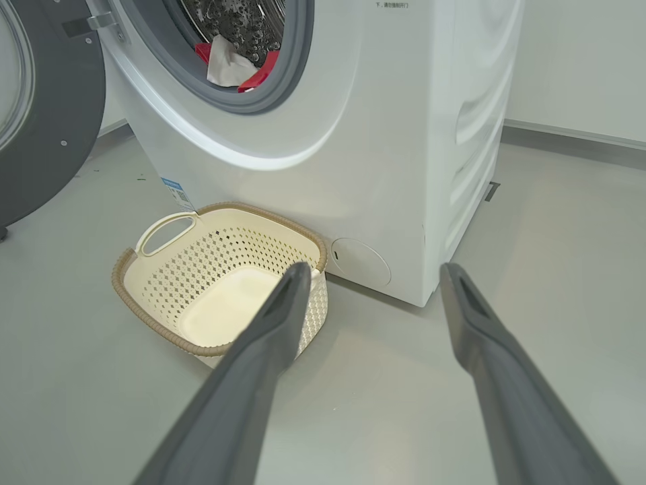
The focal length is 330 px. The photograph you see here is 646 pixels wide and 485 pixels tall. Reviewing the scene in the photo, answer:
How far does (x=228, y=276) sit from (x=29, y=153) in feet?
1.12

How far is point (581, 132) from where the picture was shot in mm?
740

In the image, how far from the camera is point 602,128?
705 mm

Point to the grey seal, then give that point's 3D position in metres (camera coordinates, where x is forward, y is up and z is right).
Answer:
(299,47), at (0.384, 0.215, -0.026)

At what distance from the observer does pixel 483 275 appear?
1.901 feet

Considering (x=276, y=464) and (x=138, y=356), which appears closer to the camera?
(x=276, y=464)

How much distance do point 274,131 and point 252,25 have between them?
0.633 feet

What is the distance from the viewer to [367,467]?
37.8 cm

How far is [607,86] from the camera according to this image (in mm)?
658

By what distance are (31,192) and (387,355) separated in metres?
0.58

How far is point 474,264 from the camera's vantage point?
1.980ft

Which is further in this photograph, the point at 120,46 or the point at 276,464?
the point at 120,46

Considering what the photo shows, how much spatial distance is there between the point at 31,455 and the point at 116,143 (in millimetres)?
1233

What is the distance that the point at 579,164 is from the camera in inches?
31.70

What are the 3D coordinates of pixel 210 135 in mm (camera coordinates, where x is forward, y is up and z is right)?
(583, 177, -185)

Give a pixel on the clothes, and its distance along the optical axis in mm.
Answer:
(233,65), 548 mm

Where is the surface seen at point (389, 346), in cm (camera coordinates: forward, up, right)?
(50.4, -16.4, 10.4)

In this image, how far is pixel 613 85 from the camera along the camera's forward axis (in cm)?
65.2

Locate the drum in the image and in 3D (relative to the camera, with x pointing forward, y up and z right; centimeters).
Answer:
(247, 20), at (55.0, 34.5, -11.7)

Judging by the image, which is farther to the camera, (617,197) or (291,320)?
(617,197)
